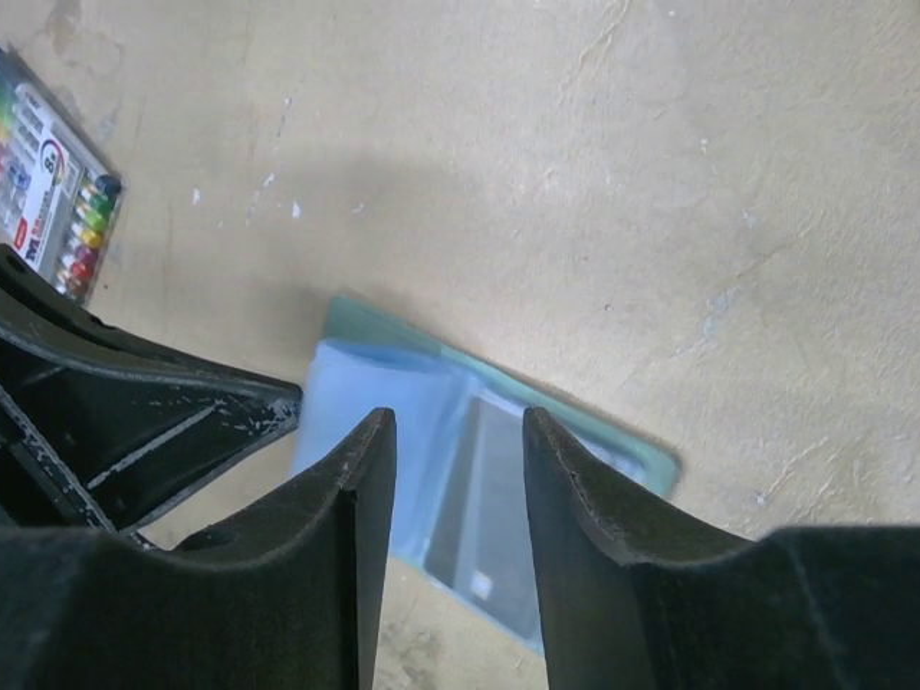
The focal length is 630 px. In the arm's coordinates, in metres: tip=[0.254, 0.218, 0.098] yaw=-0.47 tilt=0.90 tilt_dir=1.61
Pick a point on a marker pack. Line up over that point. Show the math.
Marker pack: pixel (35, 178)
Going straight down, the gripper lands at: (590, 367)
Gap right in the image ≈ -0.343 m
Gap up in the image ≈ 0.090 m
Image right, in the arm's axes = (cos(yaw), sin(yaw)) = (cos(-0.47), sin(-0.47)) = (0.892, -0.453)
Image up, in the arm's axes = (-sin(yaw), cos(yaw)) = (0.453, 0.892)
Move = gap right × image right + gap up × image up = -0.343 × (0.892, -0.453) + 0.090 × (0.453, 0.892) = (-0.265, 0.236) m
New position = tip + move = (0.254, 0.218) + (-0.265, 0.236) = (-0.011, 0.454) m
Distance to move = √((-0.265)² + 0.236²) = 0.355 m
Lined up before moving (within 0.02 m)? 0.355 ≥ 0.02, so no
